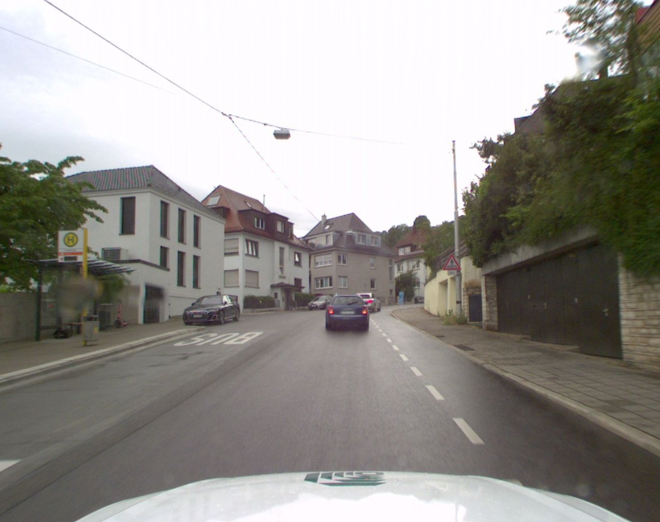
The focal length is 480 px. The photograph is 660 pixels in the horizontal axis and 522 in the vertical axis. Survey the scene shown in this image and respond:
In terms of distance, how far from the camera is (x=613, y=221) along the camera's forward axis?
338 inches

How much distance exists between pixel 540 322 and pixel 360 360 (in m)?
6.64

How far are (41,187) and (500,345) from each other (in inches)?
633

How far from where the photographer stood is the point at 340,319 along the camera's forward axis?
18.1m

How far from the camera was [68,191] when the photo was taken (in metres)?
19.3

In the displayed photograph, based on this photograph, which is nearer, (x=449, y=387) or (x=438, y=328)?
(x=449, y=387)

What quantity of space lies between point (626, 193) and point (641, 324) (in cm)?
231

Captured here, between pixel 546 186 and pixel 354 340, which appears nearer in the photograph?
pixel 546 186

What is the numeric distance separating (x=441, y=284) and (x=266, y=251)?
25951 millimetres

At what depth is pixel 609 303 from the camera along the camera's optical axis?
10369 mm

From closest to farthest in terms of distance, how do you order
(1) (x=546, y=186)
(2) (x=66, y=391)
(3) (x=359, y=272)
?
(2) (x=66, y=391) < (1) (x=546, y=186) < (3) (x=359, y=272)

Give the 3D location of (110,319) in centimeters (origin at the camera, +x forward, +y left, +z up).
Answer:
(2189, 987, -264)

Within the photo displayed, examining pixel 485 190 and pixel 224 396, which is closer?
pixel 224 396

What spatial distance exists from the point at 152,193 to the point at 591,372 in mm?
27416

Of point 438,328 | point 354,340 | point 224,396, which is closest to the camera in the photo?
point 224,396

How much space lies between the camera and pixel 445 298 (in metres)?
28.0

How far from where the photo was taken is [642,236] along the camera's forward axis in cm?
813

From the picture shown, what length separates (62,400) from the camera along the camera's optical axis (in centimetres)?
723

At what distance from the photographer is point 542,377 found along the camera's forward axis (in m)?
7.85

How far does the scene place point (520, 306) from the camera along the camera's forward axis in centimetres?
1582

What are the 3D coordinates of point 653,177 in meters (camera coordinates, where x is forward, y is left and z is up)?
(8.29, -5.56, 1.39)

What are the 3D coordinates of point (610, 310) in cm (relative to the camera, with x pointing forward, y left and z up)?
(1033, -607, -107)

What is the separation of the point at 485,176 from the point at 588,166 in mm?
6257
